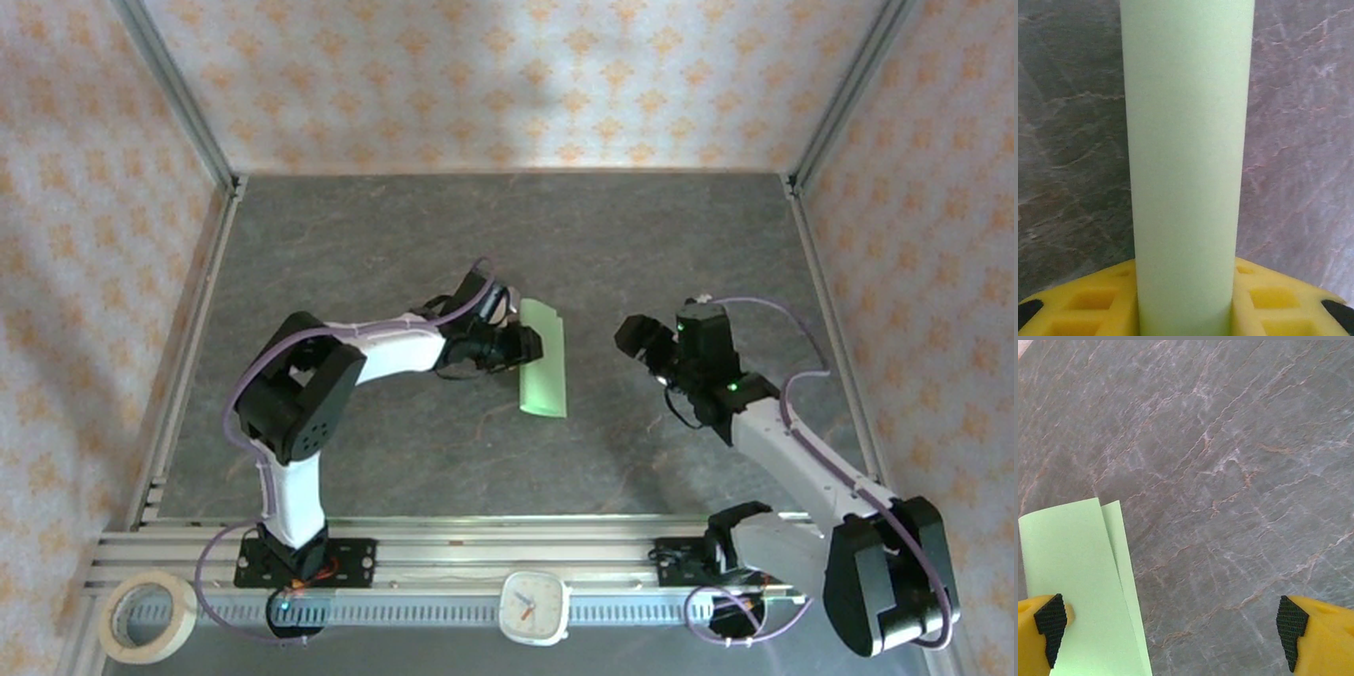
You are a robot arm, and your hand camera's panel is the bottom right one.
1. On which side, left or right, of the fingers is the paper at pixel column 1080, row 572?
left
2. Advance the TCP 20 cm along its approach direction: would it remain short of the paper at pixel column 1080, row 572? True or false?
false
